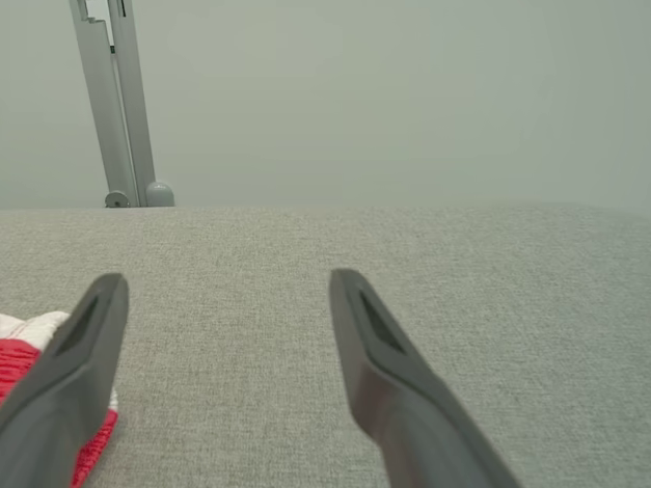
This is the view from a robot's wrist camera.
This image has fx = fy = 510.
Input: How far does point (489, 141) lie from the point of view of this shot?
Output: 0.738m
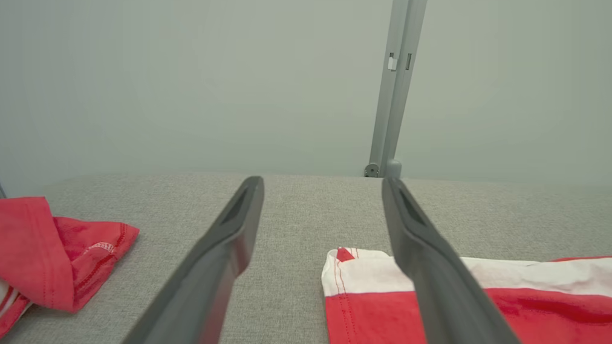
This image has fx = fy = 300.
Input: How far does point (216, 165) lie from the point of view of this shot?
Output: 0.745m
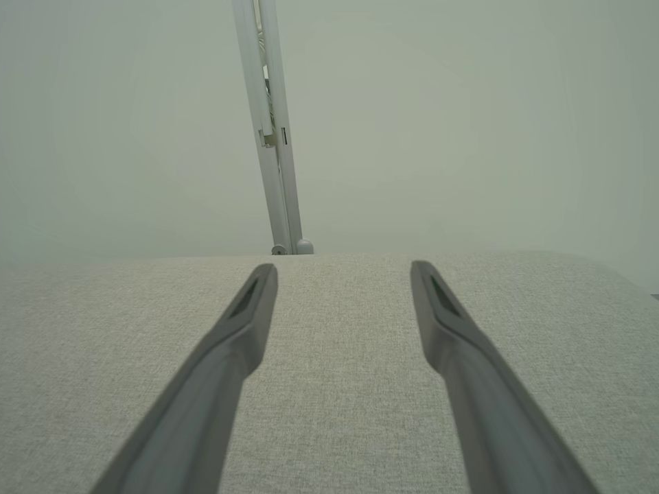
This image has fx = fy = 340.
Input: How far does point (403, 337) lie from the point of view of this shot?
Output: 0.304m
